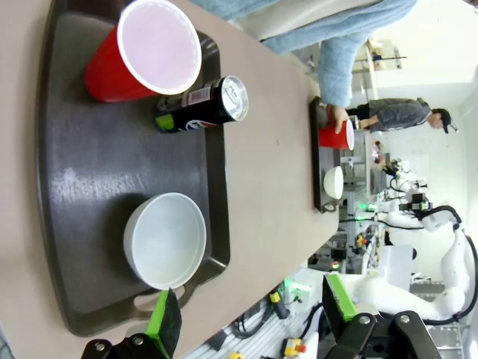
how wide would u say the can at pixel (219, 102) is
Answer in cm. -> 4.8 centimeters
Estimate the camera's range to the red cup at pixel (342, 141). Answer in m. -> 0.887 meters
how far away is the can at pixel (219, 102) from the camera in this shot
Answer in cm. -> 29.2 centimeters
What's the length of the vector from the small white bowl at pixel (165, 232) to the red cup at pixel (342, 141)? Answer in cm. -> 73.9 centimeters
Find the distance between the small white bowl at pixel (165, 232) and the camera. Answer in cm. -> 34.5 centimeters
